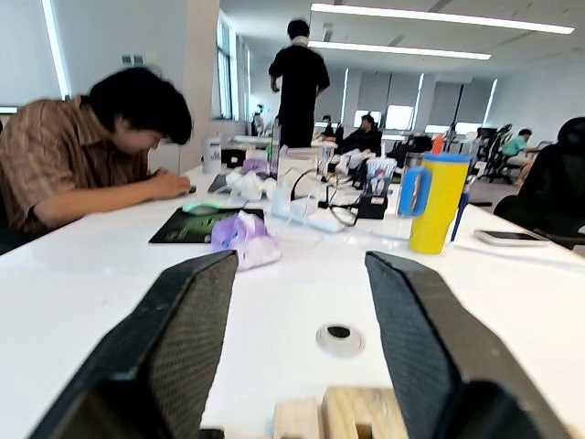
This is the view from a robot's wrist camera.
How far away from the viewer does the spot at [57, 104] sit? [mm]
749 mm
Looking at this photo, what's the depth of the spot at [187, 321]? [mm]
64 mm
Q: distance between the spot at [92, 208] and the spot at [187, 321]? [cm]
81.2 cm
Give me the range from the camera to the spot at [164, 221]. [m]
0.687 m
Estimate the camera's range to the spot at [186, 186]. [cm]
92.4 cm
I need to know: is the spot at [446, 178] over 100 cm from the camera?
No
